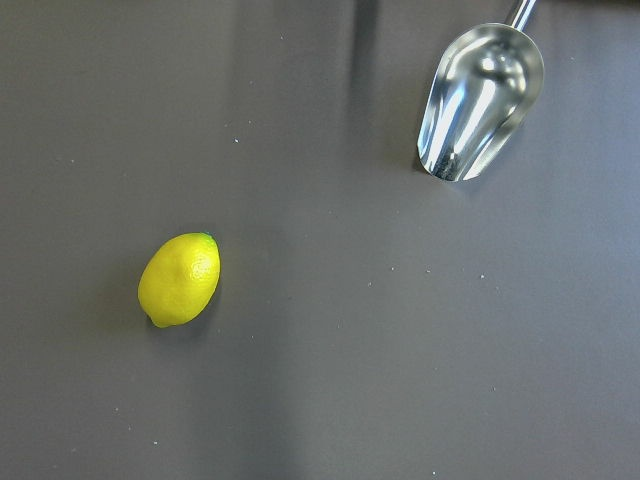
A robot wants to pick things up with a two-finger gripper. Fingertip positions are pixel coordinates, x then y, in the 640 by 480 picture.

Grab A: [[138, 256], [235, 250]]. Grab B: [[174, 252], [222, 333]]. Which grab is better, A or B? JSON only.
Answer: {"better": "A", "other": "finger_hits_object"}

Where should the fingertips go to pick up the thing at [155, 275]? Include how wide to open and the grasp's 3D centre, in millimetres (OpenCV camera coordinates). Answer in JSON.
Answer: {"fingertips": [[159, 240], [207, 321]], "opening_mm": 87, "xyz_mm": [-126, 38, 423]}

